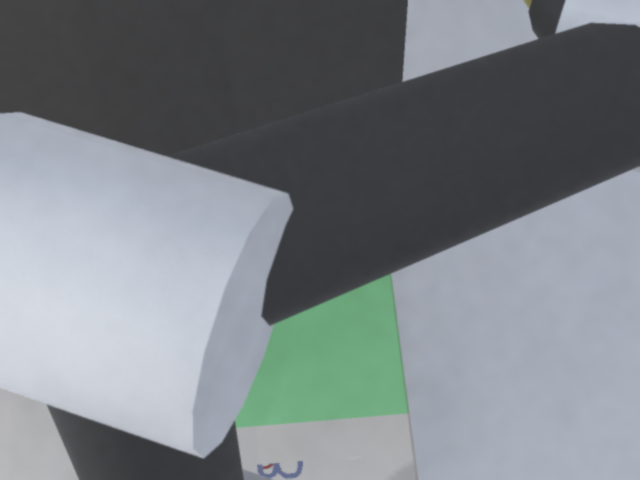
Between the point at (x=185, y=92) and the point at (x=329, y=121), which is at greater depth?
the point at (x=185, y=92)

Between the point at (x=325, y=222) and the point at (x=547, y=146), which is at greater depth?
the point at (x=547, y=146)

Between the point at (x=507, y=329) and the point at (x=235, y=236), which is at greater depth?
the point at (x=507, y=329)

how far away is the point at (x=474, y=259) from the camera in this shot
1860 mm

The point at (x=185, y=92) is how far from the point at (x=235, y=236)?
517 mm

